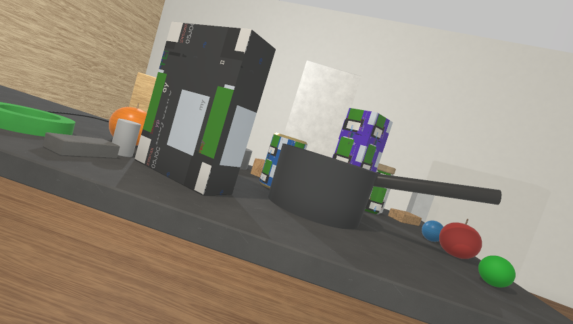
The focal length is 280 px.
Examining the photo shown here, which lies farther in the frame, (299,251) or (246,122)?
(246,122)

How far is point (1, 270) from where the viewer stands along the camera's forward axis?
1.058 meters

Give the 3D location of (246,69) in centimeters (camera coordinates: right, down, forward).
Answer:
(-5.2, -12.1, 37.1)

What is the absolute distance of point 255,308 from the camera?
1.298m

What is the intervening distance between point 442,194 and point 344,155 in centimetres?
20.7

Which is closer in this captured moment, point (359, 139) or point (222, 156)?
point (222, 156)

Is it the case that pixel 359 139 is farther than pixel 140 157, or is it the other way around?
pixel 359 139

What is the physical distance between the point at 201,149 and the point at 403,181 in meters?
0.305

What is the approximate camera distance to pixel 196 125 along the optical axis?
0.391 m

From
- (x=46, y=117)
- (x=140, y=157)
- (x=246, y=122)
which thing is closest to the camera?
(x=246, y=122)

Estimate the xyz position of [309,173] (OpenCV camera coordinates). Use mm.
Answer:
(34, 16, 417)

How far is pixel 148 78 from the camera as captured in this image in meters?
2.008

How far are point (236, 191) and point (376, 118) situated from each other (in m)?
0.306

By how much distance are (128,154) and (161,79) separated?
0.132 metres

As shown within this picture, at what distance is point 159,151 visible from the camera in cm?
42.4

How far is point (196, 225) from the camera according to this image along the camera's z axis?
0.297m

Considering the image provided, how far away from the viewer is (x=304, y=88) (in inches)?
83.95

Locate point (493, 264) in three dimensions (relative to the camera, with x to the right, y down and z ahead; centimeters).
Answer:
(26.8, 13.3, 36.7)

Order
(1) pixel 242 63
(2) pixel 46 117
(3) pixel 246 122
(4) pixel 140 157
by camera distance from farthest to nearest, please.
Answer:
(2) pixel 46 117
(4) pixel 140 157
(3) pixel 246 122
(1) pixel 242 63

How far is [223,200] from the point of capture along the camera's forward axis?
15.02 inches

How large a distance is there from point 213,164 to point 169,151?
87 mm

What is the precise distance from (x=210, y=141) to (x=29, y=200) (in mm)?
1897

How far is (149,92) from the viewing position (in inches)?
79.23
